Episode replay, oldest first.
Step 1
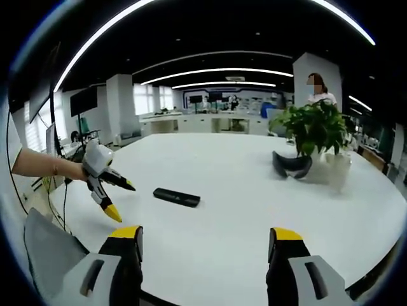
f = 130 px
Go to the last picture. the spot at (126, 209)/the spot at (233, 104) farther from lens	The spot at (233, 104).
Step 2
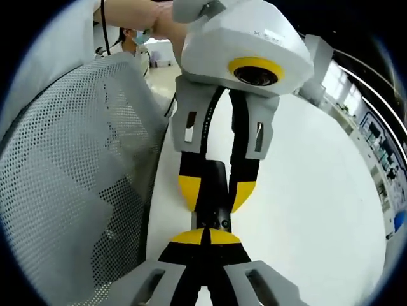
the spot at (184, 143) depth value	0.124 meters.
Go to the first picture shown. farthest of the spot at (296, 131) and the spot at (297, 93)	The spot at (297, 93).
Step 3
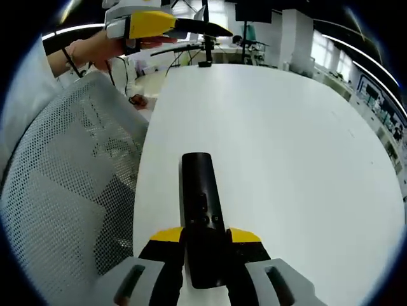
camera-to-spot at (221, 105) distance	0.278 meters.
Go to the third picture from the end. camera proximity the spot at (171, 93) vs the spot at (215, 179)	The spot at (215, 179).
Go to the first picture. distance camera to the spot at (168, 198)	0.383 meters.
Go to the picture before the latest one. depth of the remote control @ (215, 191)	0.173 meters.
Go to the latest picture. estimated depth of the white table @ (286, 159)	0.183 meters.
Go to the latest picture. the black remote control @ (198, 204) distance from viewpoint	0.128 meters.
